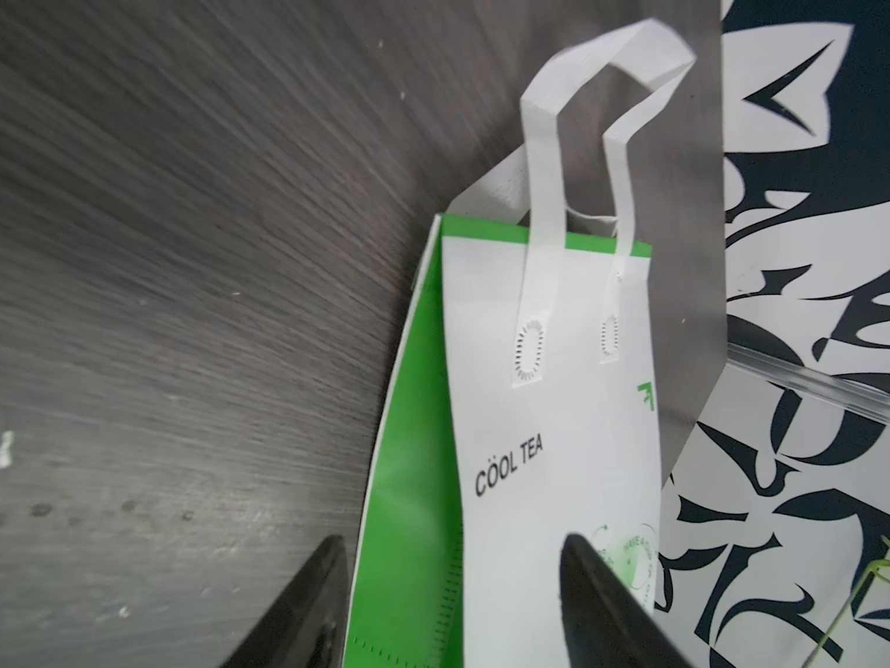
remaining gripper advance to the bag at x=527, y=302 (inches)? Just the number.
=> 4
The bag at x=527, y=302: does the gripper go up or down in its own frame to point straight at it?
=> up
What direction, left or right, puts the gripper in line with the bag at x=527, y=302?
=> right
